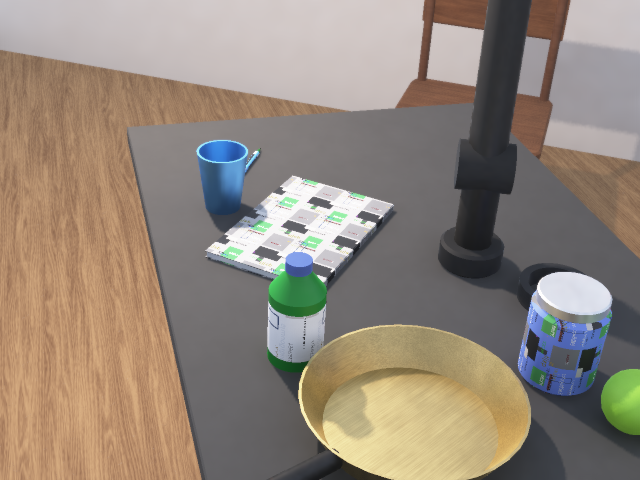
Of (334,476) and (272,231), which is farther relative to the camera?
(272,231)

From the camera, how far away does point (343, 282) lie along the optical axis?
1186mm

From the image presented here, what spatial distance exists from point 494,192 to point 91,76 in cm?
307.7

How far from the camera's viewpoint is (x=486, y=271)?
1.201 metres

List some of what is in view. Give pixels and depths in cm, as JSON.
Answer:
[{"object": "book", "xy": [301, 228], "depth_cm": 127.4}, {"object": "pan", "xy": [410, 407], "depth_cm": 98.5}]

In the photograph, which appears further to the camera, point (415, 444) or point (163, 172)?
point (163, 172)

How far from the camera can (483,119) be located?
1.115m

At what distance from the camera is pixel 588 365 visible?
3.259 feet

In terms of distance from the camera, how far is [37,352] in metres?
2.359

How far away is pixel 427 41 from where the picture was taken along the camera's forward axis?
2.773 metres

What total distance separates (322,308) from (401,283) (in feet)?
0.709

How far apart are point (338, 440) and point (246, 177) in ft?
1.907

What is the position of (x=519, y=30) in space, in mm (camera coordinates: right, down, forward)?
(234, -246, 1066)

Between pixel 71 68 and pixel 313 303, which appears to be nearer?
pixel 313 303

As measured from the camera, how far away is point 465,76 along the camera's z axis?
3.516m

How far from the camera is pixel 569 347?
97.5cm

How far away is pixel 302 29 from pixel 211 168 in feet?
8.114

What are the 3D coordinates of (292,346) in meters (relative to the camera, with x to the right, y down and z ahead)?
(-0.031, 0.118, 1.010)
